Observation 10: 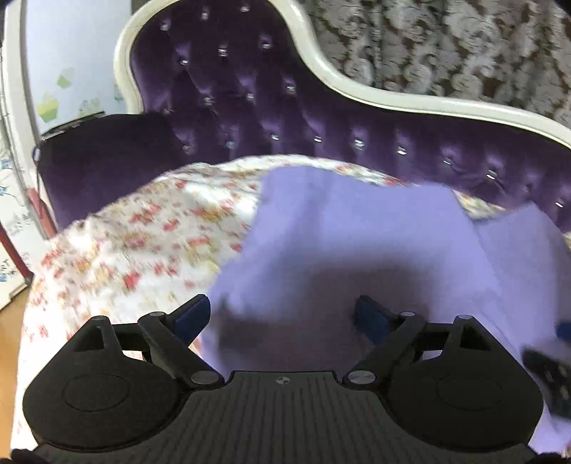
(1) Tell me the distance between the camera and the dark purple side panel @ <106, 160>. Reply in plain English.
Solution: The depth is 44.4 cm.
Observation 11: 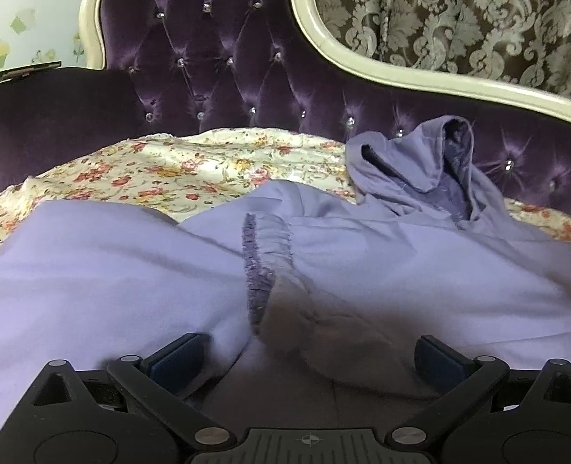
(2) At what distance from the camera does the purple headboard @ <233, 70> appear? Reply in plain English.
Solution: Its depth is about 59.4 cm.
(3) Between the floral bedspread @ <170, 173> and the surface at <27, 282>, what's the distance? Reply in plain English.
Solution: It's about 24.4 cm.
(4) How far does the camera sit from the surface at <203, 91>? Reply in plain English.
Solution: Looks like 61.5 cm.
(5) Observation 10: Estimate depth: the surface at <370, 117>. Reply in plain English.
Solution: About 48.8 cm from the camera.
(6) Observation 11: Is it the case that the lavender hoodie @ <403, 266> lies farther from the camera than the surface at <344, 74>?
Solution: no
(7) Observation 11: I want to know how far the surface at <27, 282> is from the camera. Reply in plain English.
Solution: I'd estimate 14.3 cm.
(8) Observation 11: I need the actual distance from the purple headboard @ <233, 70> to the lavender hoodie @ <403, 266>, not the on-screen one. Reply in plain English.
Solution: The distance is about 55.3 cm.
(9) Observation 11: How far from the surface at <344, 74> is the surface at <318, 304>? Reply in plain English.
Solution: About 53.0 cm apart.
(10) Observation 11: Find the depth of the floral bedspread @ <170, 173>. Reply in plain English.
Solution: 36.8 cm from the camera.
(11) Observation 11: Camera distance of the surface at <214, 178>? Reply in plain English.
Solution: 38.3 cm from the camera.
